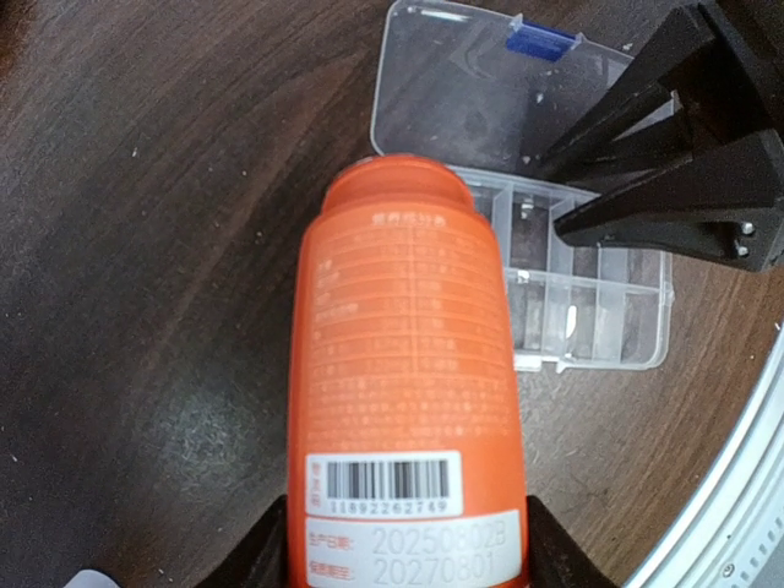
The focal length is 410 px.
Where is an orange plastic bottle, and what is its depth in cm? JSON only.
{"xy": [407, 477], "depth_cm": 6.3}
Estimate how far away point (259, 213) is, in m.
0.148
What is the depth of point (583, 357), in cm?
15.7
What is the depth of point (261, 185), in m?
0.148
